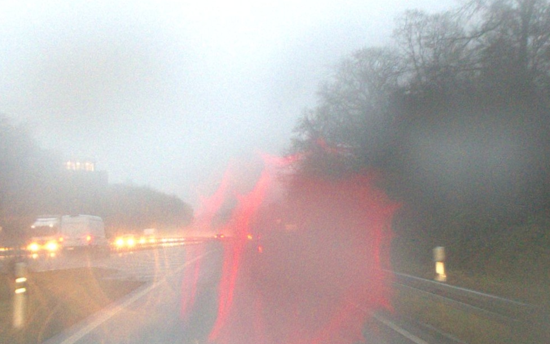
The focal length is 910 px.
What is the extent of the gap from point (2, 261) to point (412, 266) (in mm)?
6589

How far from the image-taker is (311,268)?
26984mm

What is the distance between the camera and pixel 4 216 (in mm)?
14044

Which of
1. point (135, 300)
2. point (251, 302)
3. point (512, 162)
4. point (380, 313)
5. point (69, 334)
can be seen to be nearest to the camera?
point (69, 334)

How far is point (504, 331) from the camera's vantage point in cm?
1292

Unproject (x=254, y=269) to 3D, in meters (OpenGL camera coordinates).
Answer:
(-0.61, -2.77, -26.83)

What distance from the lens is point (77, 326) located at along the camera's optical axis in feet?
46.0

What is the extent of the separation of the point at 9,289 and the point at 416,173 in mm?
6810

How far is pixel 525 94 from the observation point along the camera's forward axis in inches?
1326

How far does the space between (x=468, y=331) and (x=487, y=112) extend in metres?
25.1

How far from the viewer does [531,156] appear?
124 ft

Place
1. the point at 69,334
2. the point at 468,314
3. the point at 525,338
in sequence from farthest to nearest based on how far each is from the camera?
1. the point at 468,314
2. the point at 69,334
3. the point at 525,338

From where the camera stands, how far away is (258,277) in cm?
2686

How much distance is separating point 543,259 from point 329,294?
6.22 m

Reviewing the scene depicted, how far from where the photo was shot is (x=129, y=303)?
19704mm

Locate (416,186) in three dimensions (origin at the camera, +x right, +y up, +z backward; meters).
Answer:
(2.34, -0.23, -15.03)

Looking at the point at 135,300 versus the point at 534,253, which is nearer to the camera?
the point at 135,300

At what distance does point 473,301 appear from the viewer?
48.5ft

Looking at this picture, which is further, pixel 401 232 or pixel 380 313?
pixel 380 313

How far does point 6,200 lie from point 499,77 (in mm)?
27686

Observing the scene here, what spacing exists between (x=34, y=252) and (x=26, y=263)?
0.64 ft

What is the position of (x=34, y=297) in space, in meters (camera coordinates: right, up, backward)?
(-3.77, -1.88, -14.12)

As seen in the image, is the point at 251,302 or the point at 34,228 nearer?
the point at 34,228
